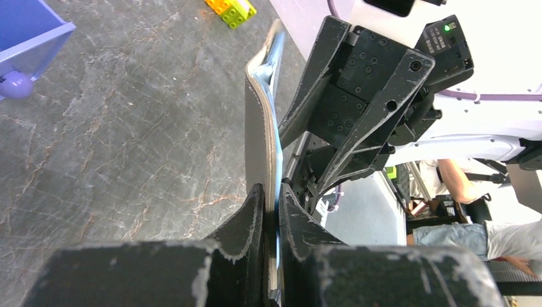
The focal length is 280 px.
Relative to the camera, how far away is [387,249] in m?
0.034

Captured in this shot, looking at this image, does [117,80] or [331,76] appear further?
[117,80]

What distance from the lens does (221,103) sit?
0.387 m

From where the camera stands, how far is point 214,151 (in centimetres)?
35.0

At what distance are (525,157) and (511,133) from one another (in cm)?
6.5

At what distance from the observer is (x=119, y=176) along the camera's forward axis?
249 mm

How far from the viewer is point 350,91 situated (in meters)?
0.233

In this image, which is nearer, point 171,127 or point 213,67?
point 171,127

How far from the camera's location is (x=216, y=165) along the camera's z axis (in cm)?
34.6

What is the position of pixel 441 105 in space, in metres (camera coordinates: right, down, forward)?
(0.207, -0.061, 0.341)

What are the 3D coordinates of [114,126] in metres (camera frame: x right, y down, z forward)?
(-0.151, -0.026, 0.258)

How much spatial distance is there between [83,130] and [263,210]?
21.1cm

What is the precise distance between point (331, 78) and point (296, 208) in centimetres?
16.3

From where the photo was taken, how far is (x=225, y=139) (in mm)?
374

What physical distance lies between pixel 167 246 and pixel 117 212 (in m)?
0.243

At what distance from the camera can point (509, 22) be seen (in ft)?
1.739

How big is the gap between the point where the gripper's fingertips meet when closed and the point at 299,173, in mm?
338

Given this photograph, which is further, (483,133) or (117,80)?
(483,133)

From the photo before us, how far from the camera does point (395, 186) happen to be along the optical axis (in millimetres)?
978

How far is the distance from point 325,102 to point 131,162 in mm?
190

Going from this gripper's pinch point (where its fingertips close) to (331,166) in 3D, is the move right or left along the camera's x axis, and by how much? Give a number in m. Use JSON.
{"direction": "right", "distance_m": 0.041}

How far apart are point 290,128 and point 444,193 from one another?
4.640 feet

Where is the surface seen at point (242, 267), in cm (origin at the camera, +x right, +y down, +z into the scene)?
(-0.5, 1.8, 4.3)

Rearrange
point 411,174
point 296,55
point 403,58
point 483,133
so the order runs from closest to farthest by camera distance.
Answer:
point 403,58 < point 483,133 < point 296,55 < point 411,174

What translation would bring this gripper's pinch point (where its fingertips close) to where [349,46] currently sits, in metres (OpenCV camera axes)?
(0.063, -0.107, 0.076)

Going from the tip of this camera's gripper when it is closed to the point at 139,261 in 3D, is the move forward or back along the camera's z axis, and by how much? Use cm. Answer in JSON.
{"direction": "back", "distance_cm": 11.7}

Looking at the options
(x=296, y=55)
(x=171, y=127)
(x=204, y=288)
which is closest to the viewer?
(x=204, y=288)
